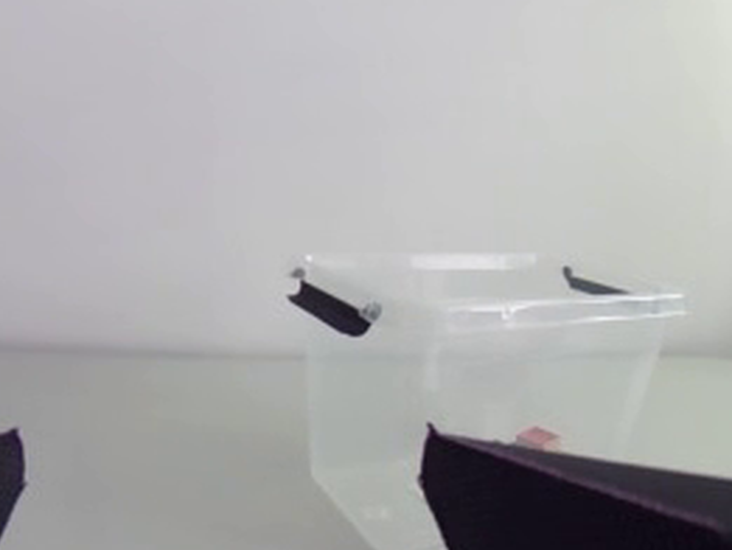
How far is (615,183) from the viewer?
2.973 ft

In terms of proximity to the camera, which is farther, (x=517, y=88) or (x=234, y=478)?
(x=517, y=88)

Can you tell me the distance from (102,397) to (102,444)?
4.65 inches

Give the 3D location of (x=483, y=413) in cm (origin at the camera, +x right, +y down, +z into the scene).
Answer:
(7.7, 8.7, 39.6)

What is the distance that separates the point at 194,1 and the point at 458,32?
0.346m

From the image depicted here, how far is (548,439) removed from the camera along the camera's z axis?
436 millimetres

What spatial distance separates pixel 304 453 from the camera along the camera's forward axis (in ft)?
1.785

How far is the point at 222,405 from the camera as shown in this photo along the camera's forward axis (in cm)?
63.1

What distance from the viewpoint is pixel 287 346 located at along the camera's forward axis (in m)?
0.819

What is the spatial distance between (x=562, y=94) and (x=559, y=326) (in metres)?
0.571

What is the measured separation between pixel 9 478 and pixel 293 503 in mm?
393

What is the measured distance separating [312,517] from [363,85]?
541mm

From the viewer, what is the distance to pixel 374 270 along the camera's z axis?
0.528 meters

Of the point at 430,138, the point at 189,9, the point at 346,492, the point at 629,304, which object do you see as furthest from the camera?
the point at 430,138

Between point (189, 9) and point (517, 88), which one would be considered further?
point (517, 88)

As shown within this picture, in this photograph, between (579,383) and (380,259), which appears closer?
(579,383)

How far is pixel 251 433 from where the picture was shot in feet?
1.876

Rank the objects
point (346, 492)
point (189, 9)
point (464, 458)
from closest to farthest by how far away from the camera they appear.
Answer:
point (464, 458)
point (346, 492)
point (189, 9)

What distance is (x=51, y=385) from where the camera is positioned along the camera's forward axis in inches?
24.28

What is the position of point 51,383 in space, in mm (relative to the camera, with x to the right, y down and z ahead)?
(-342, 121, 631)

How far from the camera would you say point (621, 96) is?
88.6cm

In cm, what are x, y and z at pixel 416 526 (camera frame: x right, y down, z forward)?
(4.3, 18.2, 44.1)

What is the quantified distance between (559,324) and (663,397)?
1.553 ft
